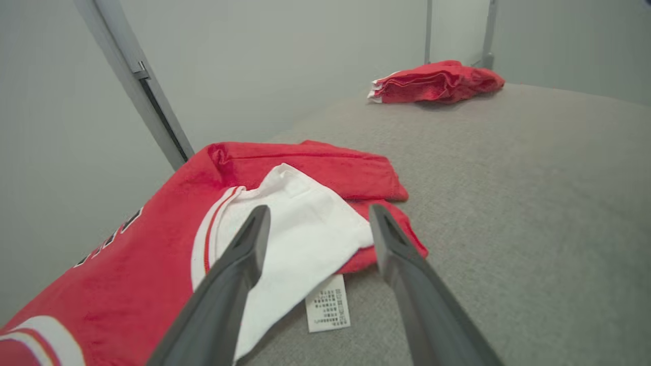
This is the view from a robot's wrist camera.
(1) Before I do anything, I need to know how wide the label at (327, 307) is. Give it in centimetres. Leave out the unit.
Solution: 2.6
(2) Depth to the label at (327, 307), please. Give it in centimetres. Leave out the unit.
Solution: 15.0
